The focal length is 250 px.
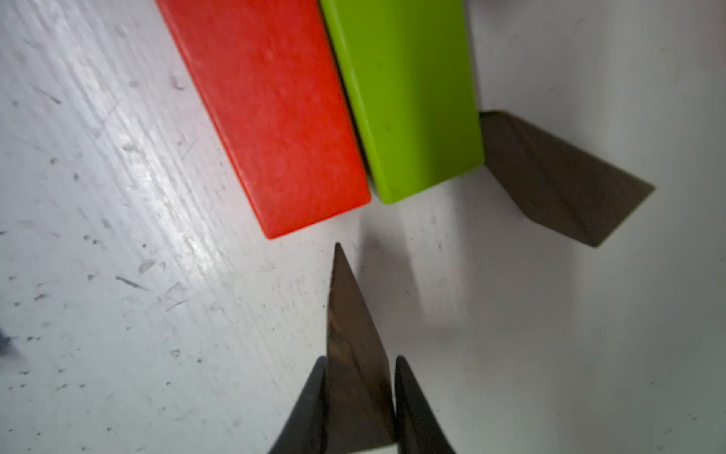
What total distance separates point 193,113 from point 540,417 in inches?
9.41

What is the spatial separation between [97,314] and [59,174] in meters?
0.048

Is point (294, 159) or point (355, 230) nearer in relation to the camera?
point (294, 159)

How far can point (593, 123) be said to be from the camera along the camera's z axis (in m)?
0.103

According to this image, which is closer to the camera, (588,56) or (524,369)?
(588,56)

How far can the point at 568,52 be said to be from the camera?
0.092 m

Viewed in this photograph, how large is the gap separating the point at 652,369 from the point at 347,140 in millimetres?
250

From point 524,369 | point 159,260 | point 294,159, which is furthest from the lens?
point 524,369

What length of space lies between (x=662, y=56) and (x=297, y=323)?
6.95 inches

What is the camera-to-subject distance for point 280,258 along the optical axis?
98mm

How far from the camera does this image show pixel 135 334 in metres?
0.098

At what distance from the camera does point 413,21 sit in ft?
0.180

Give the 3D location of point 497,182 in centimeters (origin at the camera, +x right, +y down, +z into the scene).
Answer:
(5.6, -1.6, 10.4)

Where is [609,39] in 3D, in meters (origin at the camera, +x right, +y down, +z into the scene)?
(0.091, -0.063, 0.093)

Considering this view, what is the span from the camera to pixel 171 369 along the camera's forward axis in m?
0.105

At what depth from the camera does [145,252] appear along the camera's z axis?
8.9 cm

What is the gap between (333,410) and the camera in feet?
0.256
